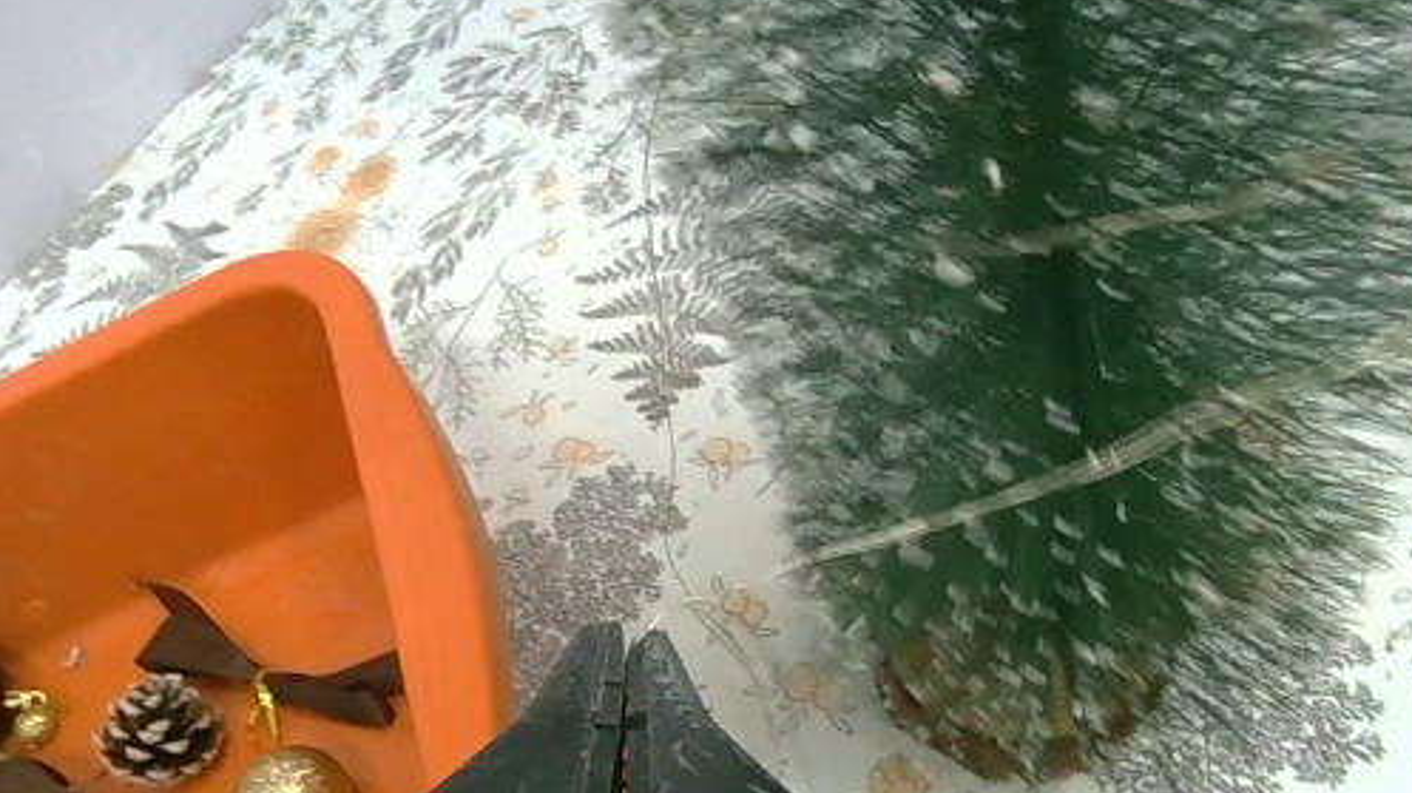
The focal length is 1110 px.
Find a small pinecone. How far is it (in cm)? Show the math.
Position in the image: (163, 731)
Opposite edges: (120, 697), (195, 772)
Size in the image = √((195 - 120)² + (772 - 697)²) = 106 px
True size ≈ 3.5 cm
Depth = focal length · true size / size in the image = 1110 · 3.5 / 106 = 36.7 cm
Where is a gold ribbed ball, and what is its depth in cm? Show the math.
Position in the image: (296, 788)
Opposite edges: (237, 788), (356, 788)
Size in the image = 356 - 237 = 119 px
True size ≈ 3.6 cm
Depth = focal length · true size / size in the image = 1110 · 3.6 / 119 = 33.6 cm
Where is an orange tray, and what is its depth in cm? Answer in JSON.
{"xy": [240, 447], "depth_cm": 40.0}
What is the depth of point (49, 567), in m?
0.416
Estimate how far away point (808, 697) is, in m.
0.344
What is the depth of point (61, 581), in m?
0.422
